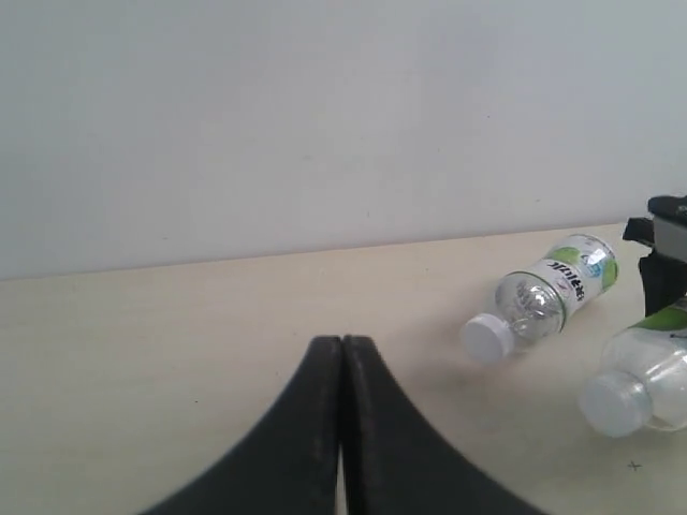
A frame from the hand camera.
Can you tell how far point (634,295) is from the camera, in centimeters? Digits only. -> 58.9
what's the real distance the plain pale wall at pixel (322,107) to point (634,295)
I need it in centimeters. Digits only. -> 41.2
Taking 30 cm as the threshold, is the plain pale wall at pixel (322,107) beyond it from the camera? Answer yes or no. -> Yes.
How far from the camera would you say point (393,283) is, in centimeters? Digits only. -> 62.0
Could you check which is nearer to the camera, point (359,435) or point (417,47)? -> point (359,435)
